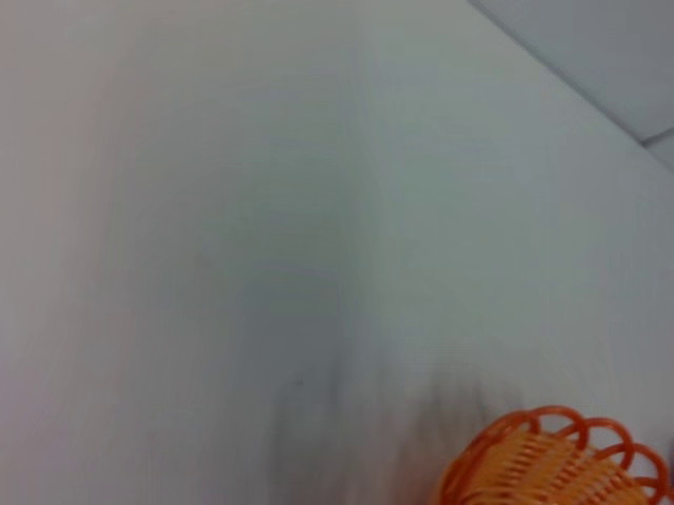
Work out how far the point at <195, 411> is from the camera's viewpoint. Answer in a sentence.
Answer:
I'd say 176 millimetres.
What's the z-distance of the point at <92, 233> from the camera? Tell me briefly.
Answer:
173 millimetres or so.
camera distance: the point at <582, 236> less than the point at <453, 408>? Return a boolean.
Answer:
False
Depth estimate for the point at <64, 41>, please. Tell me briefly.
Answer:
About 186 millimetres.
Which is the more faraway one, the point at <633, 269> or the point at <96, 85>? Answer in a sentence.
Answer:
The point at <633, 269> sits farther back.
